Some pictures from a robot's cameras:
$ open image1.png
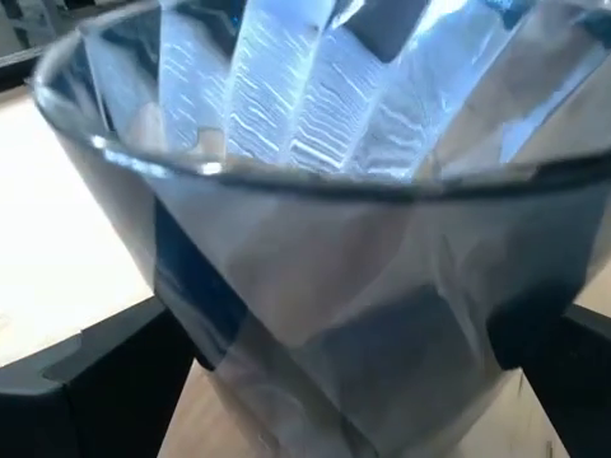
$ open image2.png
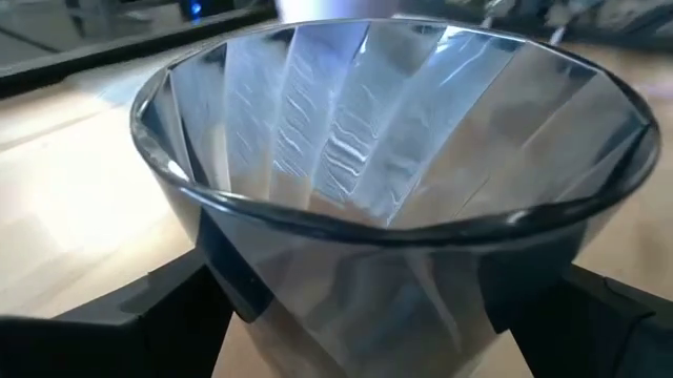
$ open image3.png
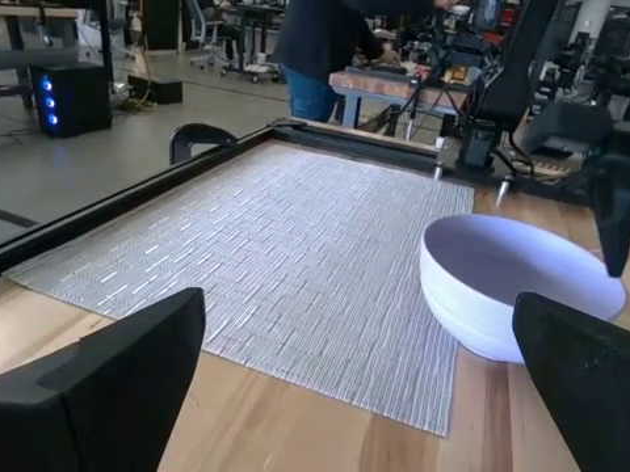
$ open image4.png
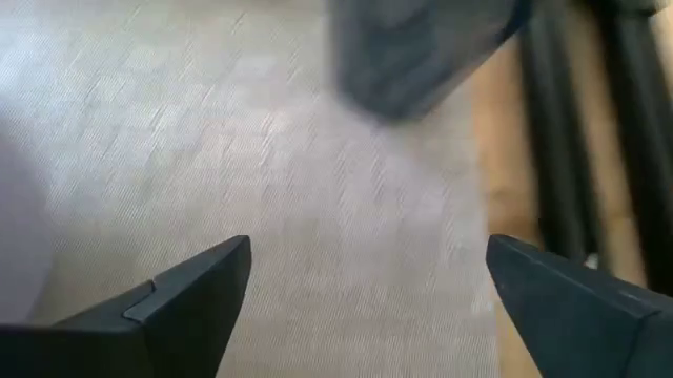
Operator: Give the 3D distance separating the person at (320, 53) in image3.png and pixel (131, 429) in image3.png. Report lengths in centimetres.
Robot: approx 168.3 centimeters
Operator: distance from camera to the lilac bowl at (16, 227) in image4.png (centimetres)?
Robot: It's 15.6 centimeters away.
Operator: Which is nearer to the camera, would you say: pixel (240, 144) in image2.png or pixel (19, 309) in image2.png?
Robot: The closer one is pixel (240, 144) in image2.png.
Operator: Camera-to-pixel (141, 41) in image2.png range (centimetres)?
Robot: Close to 41.2 centimeters.
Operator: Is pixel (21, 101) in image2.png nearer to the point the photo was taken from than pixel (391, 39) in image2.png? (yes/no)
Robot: No
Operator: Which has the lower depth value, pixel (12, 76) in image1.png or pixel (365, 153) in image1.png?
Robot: Pixel (365, 153) in image1.png is nearer the lens.
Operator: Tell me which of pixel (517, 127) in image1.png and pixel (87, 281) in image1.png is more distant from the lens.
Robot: It would be pixel (87, 281) in image1.png.
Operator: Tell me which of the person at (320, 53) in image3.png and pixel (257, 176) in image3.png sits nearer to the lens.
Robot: Pixel (257, 176) in image3.png is in front.
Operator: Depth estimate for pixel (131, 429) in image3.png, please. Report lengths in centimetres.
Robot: Its depth is about 7.5 centimeters.
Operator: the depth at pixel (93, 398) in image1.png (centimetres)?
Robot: About 6.5 centimeters from the camera.
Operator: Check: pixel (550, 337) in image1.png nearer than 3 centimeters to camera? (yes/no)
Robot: No
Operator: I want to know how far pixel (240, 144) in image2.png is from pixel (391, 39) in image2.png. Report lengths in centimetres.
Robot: Close to 7.6 centimeters.
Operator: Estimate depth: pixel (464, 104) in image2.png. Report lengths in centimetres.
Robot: About 13.6 centimeters from the camera.
